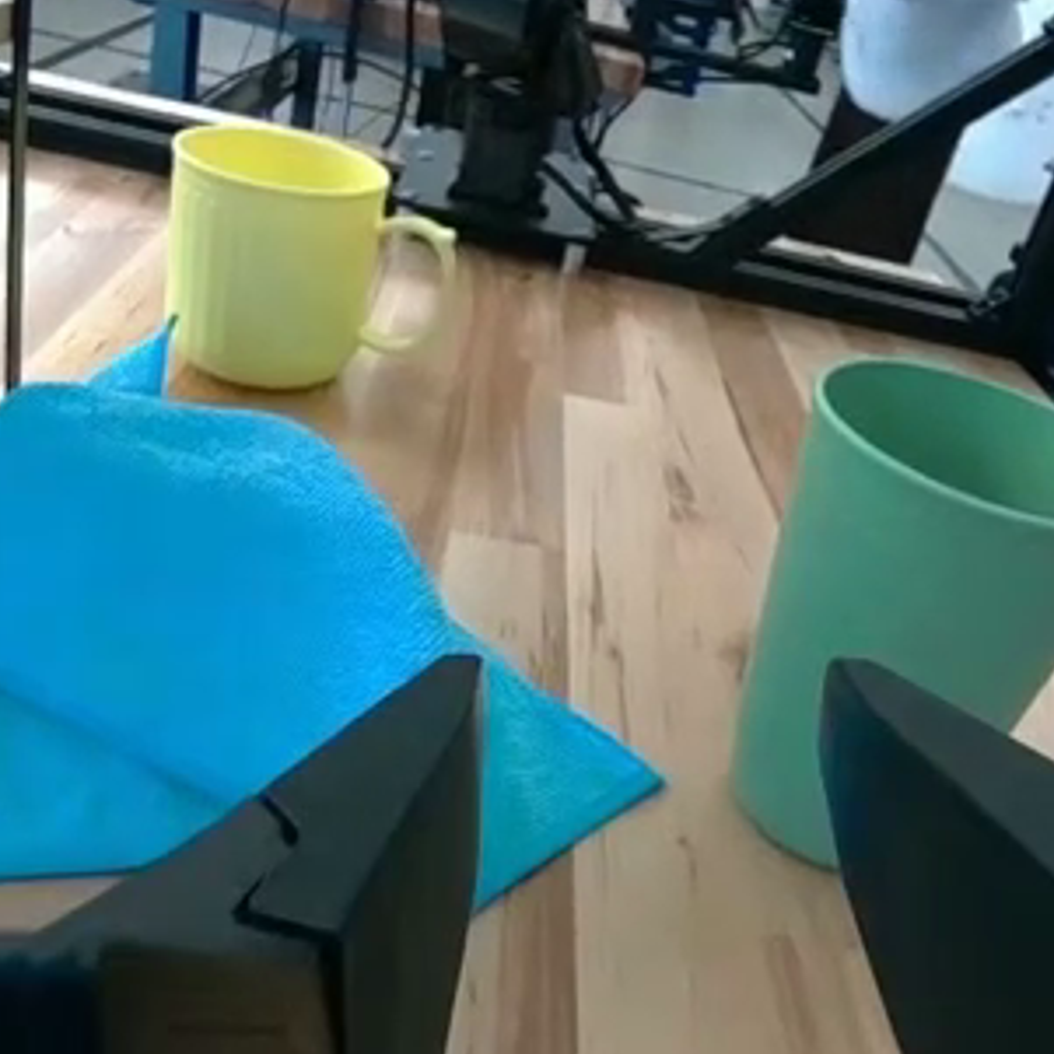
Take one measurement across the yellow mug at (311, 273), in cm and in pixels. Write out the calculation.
Actual size ≈ 10.9 cm
Edge pixels: (311, 134), (311, 386)
Apparent size = 386 - 134 = 252 px
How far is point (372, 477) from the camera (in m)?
0.436
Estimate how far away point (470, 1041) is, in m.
0.239
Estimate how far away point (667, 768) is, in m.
0.331
